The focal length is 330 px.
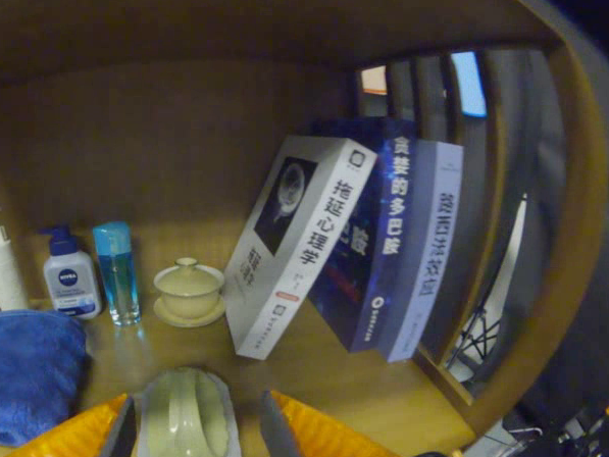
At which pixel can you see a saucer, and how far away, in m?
[189, 323], 0.338 m

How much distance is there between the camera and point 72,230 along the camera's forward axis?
35.8 cm

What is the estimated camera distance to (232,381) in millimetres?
276

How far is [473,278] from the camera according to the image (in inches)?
10.65

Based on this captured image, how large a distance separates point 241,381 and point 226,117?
347 millimetres

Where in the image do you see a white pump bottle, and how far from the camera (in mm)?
[0,262], 265 mm

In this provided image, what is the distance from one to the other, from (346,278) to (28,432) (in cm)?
33.4

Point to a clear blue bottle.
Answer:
(118, 272)

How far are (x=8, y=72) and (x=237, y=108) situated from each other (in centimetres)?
29.0

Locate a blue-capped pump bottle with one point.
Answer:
(70, 274)

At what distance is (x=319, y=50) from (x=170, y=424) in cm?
44.0

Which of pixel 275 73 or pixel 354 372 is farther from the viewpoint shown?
pixel 275 73

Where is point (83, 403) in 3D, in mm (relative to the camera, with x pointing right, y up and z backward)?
(-183, -175, -204)

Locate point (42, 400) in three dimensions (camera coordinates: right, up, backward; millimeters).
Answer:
(-176, -138, -149)

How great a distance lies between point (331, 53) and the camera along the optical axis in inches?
14.05

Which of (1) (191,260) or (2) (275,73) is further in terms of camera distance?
(2) (275,73)

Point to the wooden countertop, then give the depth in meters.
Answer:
(353, 384), 0.290 meters

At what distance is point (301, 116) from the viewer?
0.429 meters

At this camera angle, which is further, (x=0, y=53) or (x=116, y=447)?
(x=0, y=53)

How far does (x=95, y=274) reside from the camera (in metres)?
0.337

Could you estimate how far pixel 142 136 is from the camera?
0.362 meters

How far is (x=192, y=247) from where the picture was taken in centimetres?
42.7
